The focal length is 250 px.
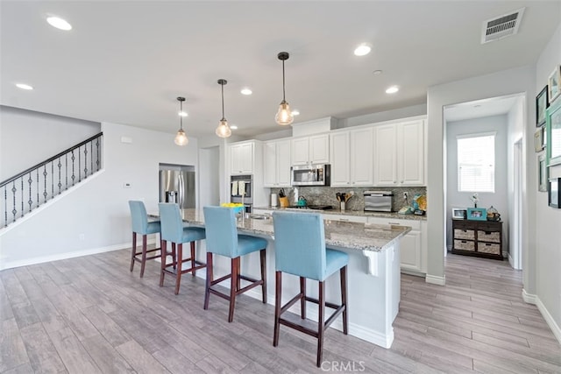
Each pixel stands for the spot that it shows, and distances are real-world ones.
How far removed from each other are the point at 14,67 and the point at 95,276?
2807mm

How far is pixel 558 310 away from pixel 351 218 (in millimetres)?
2378

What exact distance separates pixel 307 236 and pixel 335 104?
2970 mm

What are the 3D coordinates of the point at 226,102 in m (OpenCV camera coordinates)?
(-0.88, -1.37, 4.07)

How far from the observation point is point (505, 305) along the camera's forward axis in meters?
2.75

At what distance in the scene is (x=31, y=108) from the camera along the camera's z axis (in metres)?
4.16

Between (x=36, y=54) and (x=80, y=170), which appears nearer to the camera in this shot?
(x=36, y=54)

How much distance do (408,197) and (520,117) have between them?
1.88 meters

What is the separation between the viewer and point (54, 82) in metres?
3.20

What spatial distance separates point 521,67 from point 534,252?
208 centimetres

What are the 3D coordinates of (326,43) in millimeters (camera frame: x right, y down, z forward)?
(434, -1355, 2365)

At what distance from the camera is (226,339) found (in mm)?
2154

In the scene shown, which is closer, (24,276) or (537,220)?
(537,220)

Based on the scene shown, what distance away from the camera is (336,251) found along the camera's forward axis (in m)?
2.14

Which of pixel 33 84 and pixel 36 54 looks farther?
pixel 33 84

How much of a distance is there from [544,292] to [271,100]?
13.0 ft

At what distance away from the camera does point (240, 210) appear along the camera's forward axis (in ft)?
11.4

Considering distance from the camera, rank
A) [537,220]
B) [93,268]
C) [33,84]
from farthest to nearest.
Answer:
[93,268] → [33,84] → [537,220]

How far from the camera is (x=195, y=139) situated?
682cm

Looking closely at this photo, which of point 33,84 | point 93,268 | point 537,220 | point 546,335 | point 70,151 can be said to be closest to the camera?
point 546,335

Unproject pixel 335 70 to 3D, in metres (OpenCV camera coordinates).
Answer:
(0.64, -1.36, 2.92)

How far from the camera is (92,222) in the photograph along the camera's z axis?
16.4 ft

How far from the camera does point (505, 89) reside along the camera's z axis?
2936 mm
